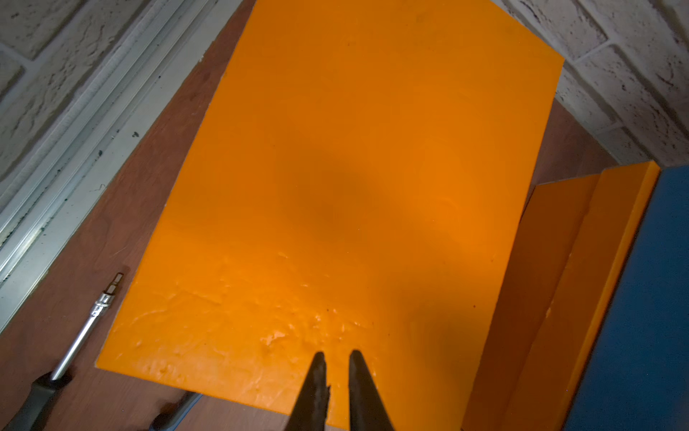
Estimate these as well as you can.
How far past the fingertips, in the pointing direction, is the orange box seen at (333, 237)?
Around 8.4 centimetres forward.
